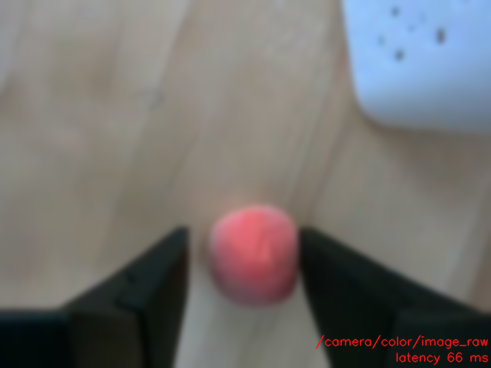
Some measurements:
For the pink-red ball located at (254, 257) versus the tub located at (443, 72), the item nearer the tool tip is the pink-red ball.
